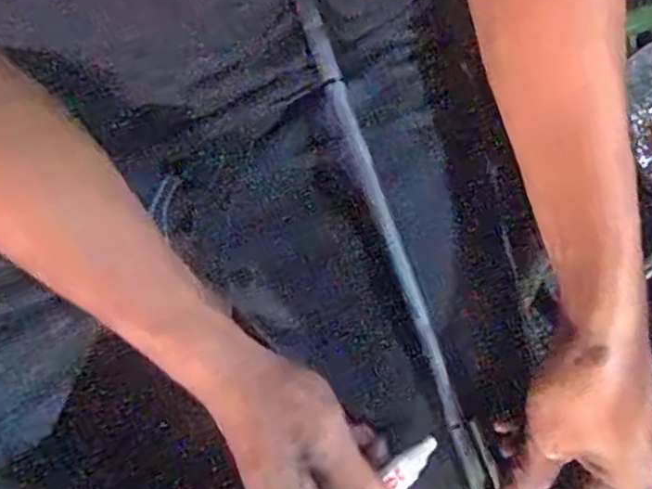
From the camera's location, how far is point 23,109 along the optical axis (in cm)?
36.7

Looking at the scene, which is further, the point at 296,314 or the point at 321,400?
the point at 296,314

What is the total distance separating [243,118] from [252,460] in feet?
0.634

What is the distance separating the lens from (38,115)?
14.64 inches

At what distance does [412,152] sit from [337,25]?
0.273ft

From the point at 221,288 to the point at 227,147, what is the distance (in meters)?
0.086

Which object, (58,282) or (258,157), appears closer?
(58,282)

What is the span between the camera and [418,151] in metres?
0.398

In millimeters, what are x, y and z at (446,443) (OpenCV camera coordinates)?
(70, 113, 374)

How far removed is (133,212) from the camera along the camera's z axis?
386 mm

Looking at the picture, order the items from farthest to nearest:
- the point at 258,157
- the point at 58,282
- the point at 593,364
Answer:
the point at 258,157 > the point at 58,282 > the point at 593,364

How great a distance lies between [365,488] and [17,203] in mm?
227

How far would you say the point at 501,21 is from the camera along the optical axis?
1.166 feet

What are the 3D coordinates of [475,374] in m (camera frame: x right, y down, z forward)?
(0.087, 0.075, 0.379)

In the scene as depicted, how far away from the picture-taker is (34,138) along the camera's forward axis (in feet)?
1.210

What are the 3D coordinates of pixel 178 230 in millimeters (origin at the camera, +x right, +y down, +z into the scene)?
(-87, -8, 420)

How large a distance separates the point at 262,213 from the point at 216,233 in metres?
0.030

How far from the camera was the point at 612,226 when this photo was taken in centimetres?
31.5

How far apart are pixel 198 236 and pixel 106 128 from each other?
79 millimetres

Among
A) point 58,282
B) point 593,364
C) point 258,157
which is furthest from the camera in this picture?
point 258,157

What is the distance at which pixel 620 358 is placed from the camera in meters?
0.306

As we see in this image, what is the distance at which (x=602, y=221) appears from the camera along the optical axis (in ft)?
1.045

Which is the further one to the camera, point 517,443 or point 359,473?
point 517,443
